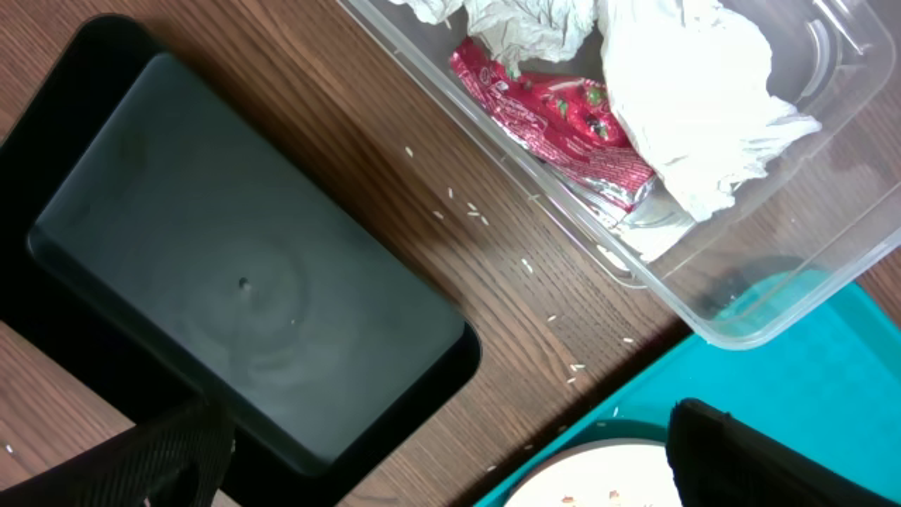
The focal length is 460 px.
Sideways and up-down adjustment to point the claw at the red wrapper seen at (549, 110)?
(A) right 5.1 centimetres, down 3.5 centimetres
(B) left 5.1 centimetres, down 3.5 centimetres
(C) right 5.1 centimetres, up 3.5 centimetres
(D) left 5.1 centimetres, up 3.5 centimetres
Answer:
C
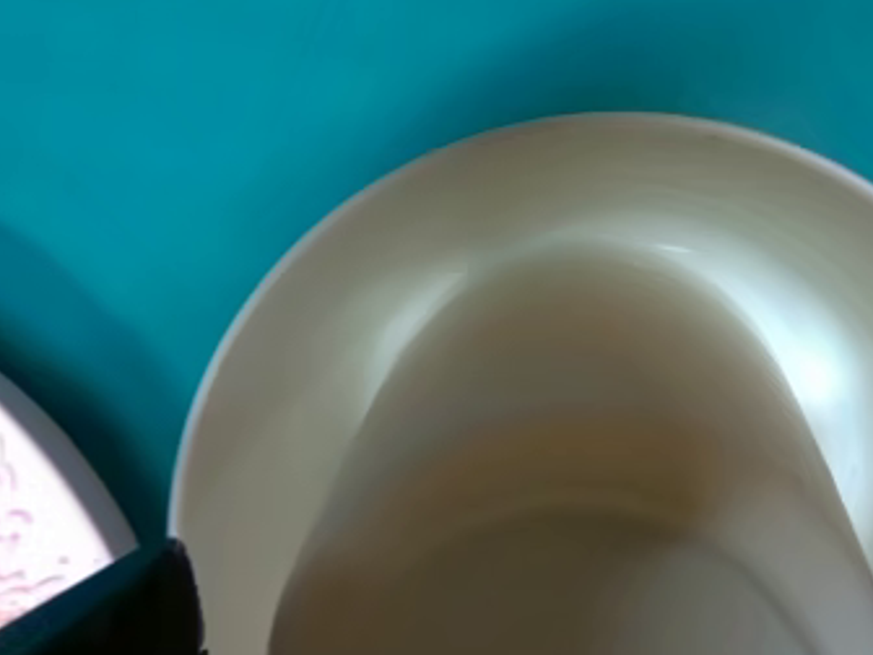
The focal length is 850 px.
Sideways and up-down adjustment to point the claw at the teal tray seen at (102, 32)?
(A) left 8.5 centimetres, down 4.8 centimetres
(B) left 8.5 centimetres, up 4.8 centimetres
(C) right 8.5 centimetres, down 4.8 centimetres
(D) right 8.5 centimetres, up 4.8 centimetres
Answer:
B
